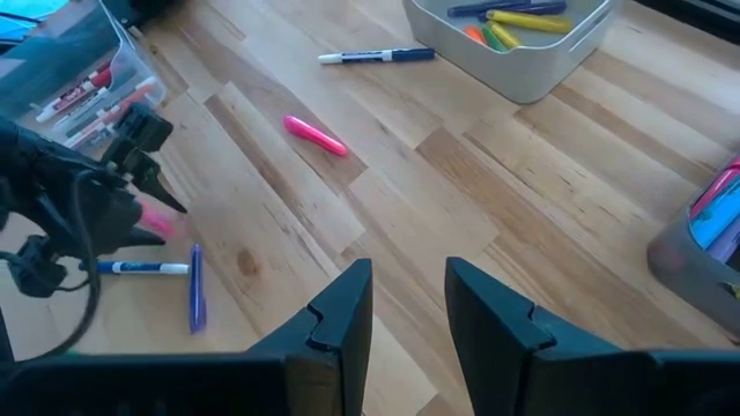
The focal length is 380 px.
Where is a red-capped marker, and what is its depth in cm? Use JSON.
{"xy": [298, 127], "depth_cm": 40.8}
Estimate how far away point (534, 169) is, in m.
0.339
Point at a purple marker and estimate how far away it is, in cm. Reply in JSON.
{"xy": [199, 319], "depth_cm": 35.2}
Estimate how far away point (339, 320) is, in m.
0.068
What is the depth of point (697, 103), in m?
0.329
